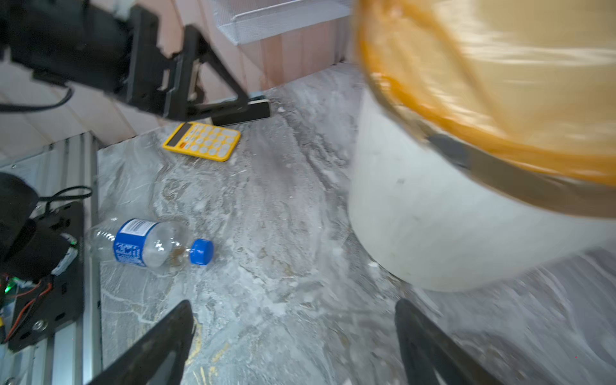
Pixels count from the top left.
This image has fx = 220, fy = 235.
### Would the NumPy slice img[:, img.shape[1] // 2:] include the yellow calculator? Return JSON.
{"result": "no"}

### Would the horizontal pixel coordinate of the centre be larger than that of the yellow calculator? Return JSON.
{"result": "yes"}

